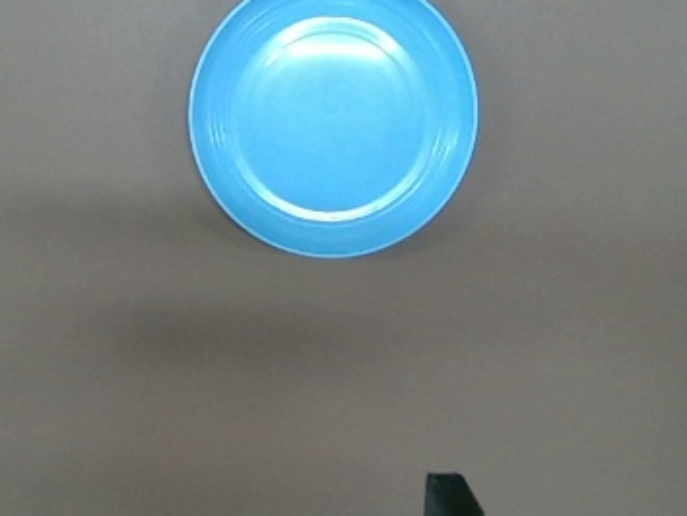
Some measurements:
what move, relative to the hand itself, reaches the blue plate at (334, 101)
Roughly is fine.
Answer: right 68 mm, then up 103 mm, then forward 379 mm
